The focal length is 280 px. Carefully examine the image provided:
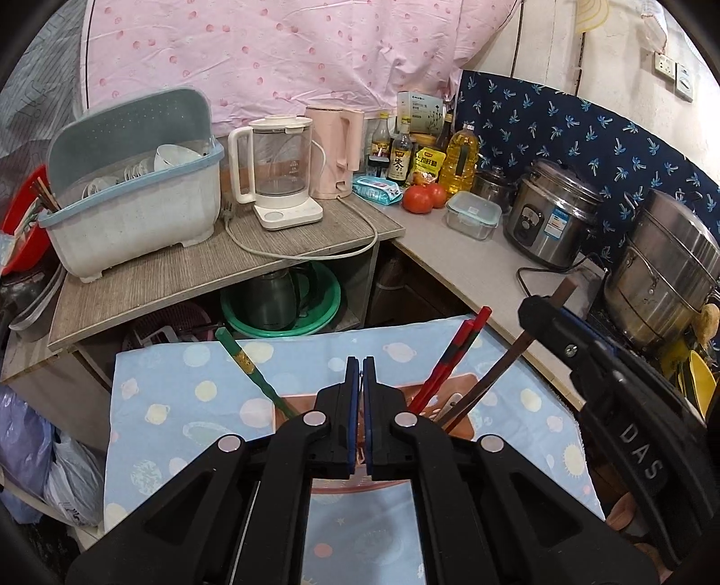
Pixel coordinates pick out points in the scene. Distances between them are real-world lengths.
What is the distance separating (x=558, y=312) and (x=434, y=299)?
2.129ft

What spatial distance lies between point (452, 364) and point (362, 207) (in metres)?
0.552

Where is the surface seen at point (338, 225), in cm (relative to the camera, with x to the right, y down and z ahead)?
(-5.0, -14.6, 59.6)

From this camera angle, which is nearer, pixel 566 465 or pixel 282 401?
pixel 282 401

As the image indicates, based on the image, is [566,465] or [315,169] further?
[315,169]

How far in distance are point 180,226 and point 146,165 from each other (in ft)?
0.695

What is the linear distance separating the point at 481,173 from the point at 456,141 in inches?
8.05

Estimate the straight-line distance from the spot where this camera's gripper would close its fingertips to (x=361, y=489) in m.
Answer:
0.237

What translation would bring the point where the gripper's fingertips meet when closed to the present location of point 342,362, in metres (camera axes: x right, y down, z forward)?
(-0.028, 0.071, 0.281)

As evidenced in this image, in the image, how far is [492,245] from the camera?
688 millimetres

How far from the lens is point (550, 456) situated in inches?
11.72

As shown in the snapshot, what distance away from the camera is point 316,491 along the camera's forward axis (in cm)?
25.3

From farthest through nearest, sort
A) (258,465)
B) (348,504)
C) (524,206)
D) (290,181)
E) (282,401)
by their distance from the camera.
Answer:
1. (524,206)
2. (290,181)
3. (348,504)
4. (282,401)
5. (258,465)

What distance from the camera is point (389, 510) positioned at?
9.82 inches

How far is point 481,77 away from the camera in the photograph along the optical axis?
30.30 inches

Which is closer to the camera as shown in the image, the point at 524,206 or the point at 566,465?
the point at 566,465

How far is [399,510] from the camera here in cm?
24.9

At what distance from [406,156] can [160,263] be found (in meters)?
0.792

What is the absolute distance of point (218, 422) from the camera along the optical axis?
303mm

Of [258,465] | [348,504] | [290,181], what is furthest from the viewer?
[290,181]

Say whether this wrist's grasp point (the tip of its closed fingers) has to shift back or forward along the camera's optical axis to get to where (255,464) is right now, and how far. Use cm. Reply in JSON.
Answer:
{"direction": "back", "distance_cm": 6.8}

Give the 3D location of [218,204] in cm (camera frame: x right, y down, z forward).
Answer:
(-28.2, -17.5, 48.1)

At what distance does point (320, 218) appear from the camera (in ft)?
1.925

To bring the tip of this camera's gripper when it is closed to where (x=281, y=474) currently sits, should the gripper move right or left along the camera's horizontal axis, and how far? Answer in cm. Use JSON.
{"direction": "left", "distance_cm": 1.9}

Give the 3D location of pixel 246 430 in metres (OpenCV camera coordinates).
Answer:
(-0.148, 0.178, 0.304)

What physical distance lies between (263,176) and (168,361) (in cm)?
41.3

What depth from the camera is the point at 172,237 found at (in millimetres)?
437
